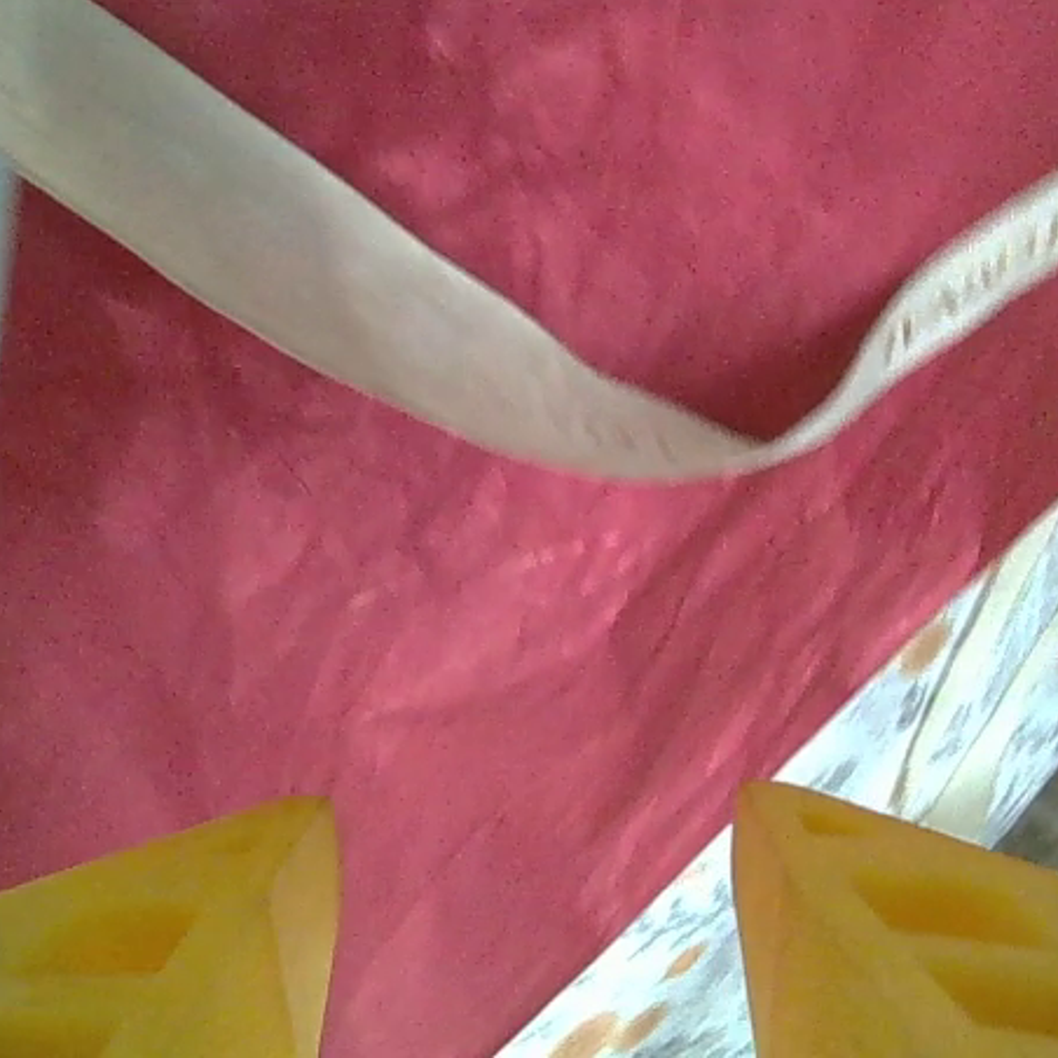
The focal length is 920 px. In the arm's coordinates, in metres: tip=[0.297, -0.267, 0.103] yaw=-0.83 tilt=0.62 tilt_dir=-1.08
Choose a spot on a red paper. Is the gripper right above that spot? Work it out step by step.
Red paper: pixel (530, 593)
Where the gripper would land: (284, 537)
Offset right in the picture ≈ 0.040 m
Offset up in the picture ≈ -0.026 m
Picture right, in the arm's axes = (cos(yaw), sin(yaw)) = (cos(-0.83), sin(-0.83)) = (0.675, -0.738)
Picture up, in the arm's axes = (-sin(yaw), cos(yaw)) = (0.738, 0.675)
Move = offset right × picture right + offset up × picture up = 0.040 × (0.675, -0.738) + (-0.026) × (0.738, 0.675) = (0.008, -0.047) m
New position = tip + move = (0.297, -0.267) + (0.008, -0.047) = (0.305, -0.314) m
Length of the move = √(0.008² + (-0.047)²) = 0.048 m
Lined up (within 0.02 m)? 0.048 ≥ 0.02, so no
